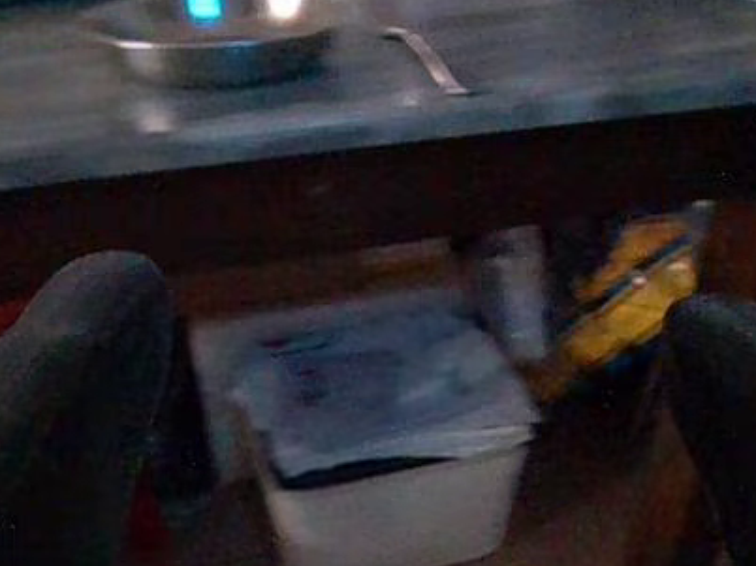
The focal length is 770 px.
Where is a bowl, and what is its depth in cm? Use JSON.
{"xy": [170, 23], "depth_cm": 47.6}
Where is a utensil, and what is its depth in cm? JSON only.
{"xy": [418, 44], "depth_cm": 49.5}
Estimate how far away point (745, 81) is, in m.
0.43
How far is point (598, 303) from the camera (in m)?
0.90
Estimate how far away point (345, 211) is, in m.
0.44
